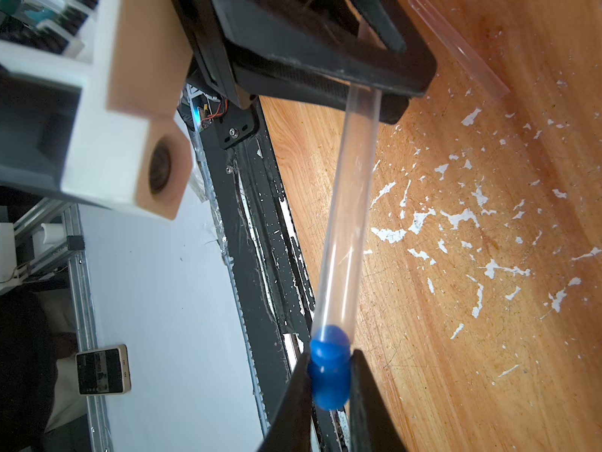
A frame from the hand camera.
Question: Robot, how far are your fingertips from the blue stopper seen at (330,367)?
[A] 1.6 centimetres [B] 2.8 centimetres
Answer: A

